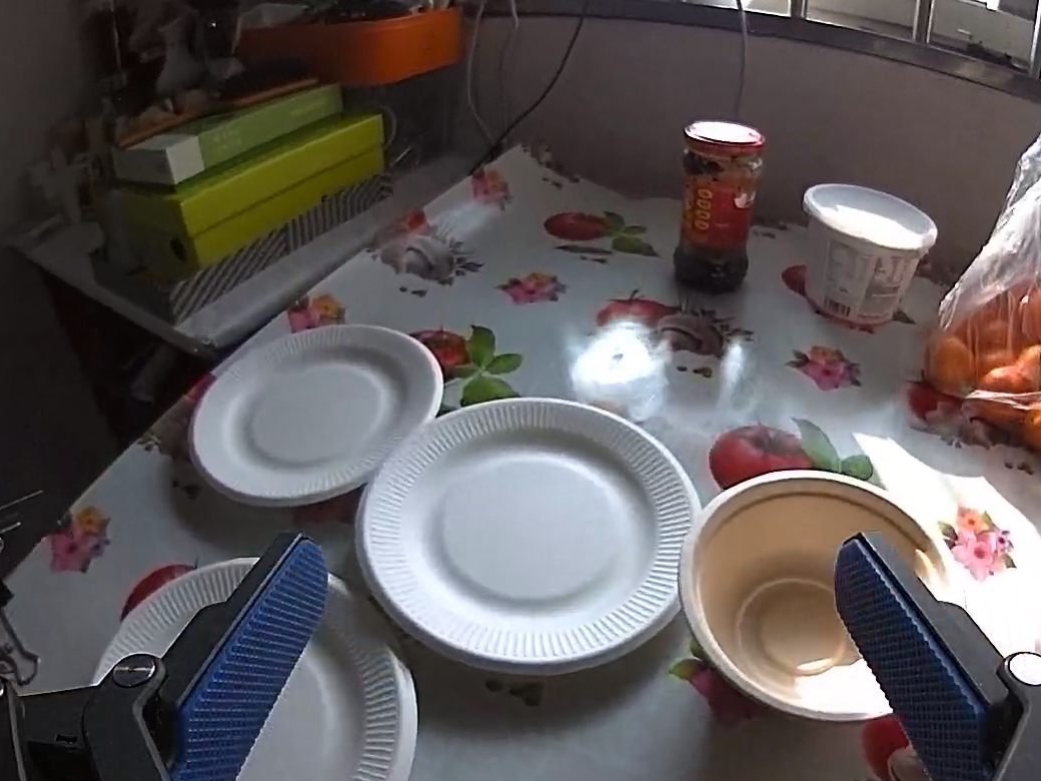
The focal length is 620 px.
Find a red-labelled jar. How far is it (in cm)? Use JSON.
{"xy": [719, 151], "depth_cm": 44.7}
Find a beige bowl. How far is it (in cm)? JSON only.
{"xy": [764, 549], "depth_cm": 27.6}
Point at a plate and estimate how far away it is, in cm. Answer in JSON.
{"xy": [518, 536], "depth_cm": 31.0}
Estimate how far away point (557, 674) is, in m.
0.240
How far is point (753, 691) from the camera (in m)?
0.194
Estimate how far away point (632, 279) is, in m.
0.534
